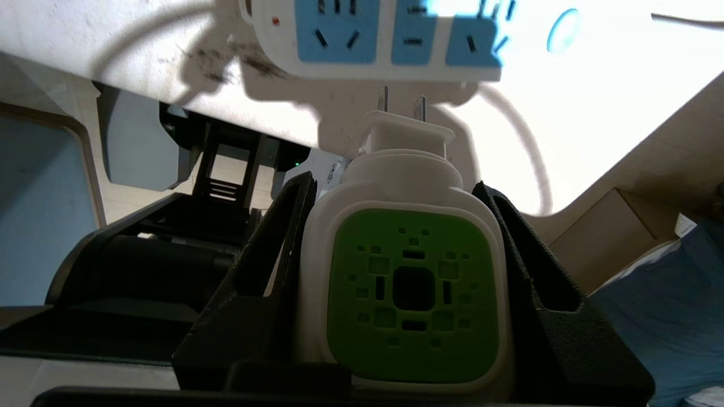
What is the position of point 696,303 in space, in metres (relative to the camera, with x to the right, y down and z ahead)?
(0.865, 0.256, 0.940)

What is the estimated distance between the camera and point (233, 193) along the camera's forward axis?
72.5 cm

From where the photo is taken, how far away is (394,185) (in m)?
0.091

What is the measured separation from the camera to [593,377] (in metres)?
0.064

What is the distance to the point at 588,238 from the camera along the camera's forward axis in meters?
1.360

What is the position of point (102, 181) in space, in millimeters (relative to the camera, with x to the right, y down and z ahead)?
(-863, -78, 1205)

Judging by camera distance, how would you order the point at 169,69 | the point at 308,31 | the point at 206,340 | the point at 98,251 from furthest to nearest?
the point at 98,251 > the point at 169,69 > the point at 308,31 > the point at 206,340

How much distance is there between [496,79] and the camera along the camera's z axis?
6.73 inches

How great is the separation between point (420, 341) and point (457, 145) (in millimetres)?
186

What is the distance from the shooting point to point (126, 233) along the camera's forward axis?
421 mm

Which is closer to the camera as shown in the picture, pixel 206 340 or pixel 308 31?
pixel 206 340

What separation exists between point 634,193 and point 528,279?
1.540m

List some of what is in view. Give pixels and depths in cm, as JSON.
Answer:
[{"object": "strip", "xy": [375, 40], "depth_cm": 15.7}]

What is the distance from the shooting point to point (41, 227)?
983 millimetres

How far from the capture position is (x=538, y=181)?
0.264 metres

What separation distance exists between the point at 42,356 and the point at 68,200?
3.469ft

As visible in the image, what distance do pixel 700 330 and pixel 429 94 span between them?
3.892 feet

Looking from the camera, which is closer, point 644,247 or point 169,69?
point 169,69
